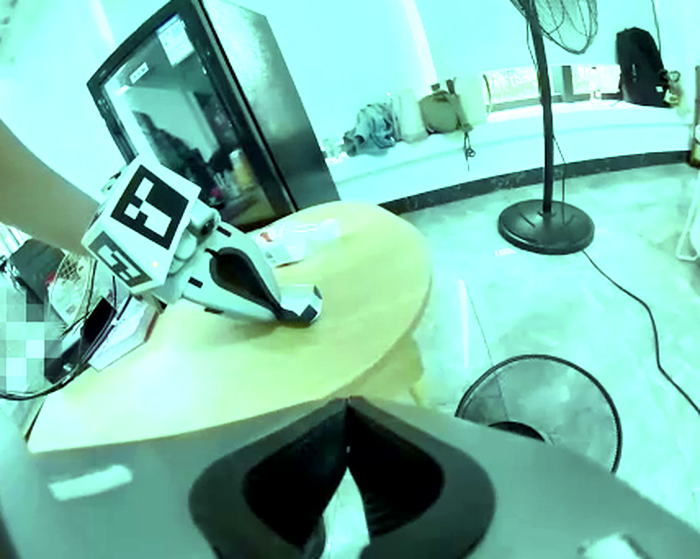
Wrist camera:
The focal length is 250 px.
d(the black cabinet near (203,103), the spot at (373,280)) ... 22.0 inches.
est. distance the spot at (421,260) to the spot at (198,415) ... 12.0 inches.
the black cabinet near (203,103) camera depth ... 17.5 inches.
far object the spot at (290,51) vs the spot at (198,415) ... The spot at (290,51).
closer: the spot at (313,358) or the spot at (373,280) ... The spot at (313,358).
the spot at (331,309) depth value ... 11.0 inches.
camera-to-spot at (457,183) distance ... 48.2 inches.
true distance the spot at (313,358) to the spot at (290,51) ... 61.1 inches.
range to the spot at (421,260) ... 11.5 inches.
